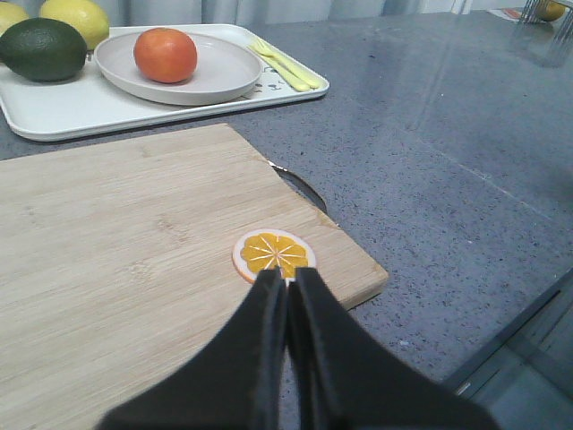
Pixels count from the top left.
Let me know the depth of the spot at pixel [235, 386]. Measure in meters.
0.066 meters
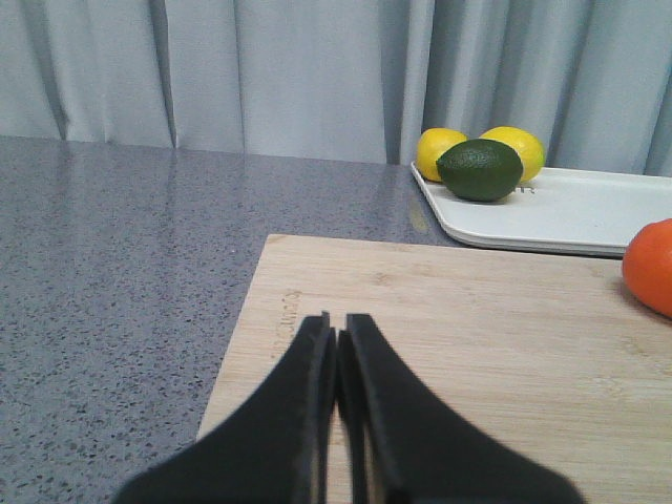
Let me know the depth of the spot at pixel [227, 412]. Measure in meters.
0.209 meters
